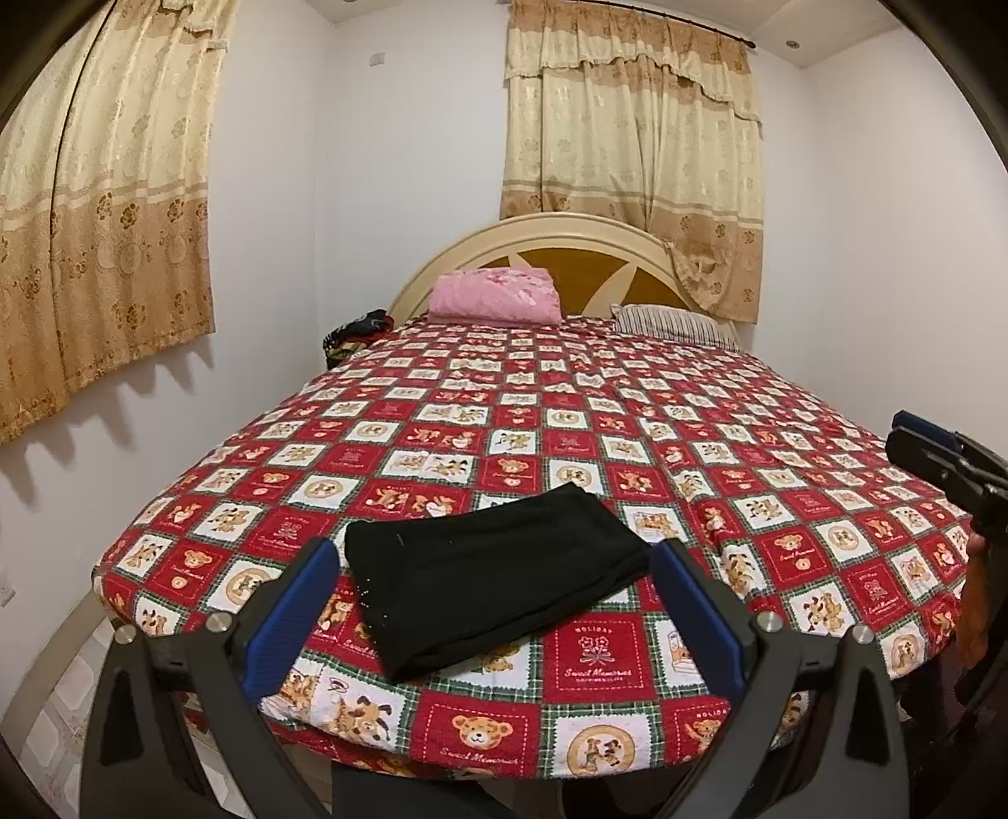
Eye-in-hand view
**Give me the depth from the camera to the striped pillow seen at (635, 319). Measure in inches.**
62.3 in

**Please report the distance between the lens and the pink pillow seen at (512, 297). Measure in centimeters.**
154.1 cm

